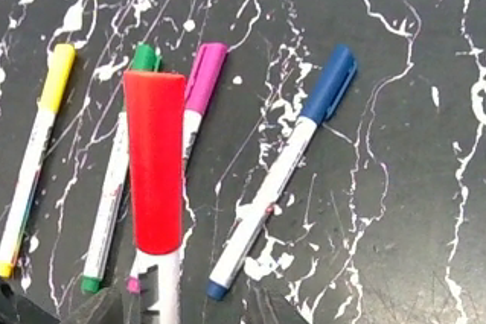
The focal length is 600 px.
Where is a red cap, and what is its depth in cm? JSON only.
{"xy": [154, 158], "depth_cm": 12.2}
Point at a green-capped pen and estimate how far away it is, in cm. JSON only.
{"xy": [104, 204], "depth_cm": 32.0}
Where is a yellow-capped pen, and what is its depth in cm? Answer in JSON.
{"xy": [32, 158], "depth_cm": 34.3}
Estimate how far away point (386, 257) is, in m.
0.28
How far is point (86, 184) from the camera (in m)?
0.34
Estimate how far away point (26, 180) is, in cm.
34.1
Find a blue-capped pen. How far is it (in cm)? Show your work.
Location: (279, 172)
Opposite edges: (213, 298), (350, 52)
Apparent span = √((350 - 213)² + (298 - 52)²) = 282 px
Real span ≈ 13.9 cm
Depth = focal length · real span / apparent span = 600 · 13.9 / 282 = 29.6 cm
